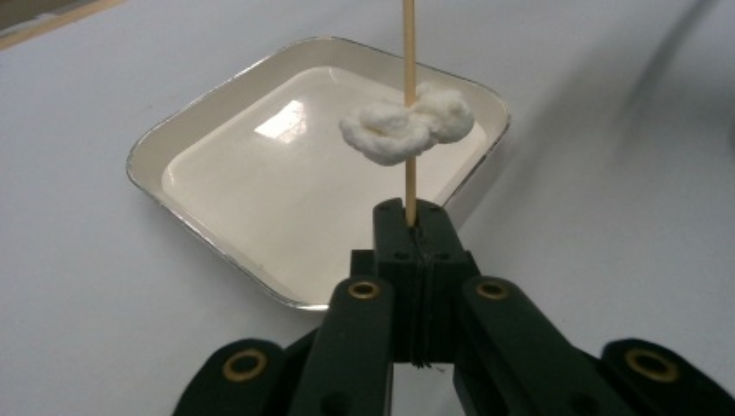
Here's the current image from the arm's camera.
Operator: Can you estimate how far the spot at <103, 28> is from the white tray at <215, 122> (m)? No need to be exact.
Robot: 0.20 m
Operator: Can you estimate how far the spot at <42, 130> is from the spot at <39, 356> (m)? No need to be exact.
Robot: 0.16 m
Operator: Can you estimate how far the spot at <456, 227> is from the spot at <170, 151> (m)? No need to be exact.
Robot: 0.15 m
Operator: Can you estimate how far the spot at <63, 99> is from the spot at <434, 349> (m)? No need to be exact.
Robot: 0.30 m
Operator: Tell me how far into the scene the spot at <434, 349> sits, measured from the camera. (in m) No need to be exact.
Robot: 0.08 m
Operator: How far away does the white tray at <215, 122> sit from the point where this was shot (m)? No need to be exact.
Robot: 0.22 m
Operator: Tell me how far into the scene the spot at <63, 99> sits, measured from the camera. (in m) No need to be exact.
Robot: 0.25 m
